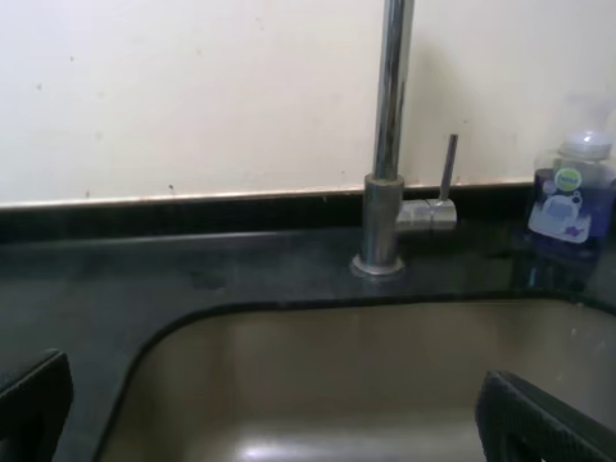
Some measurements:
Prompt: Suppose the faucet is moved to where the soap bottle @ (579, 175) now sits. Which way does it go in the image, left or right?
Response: right

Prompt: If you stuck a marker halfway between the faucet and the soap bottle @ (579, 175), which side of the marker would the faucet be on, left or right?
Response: left

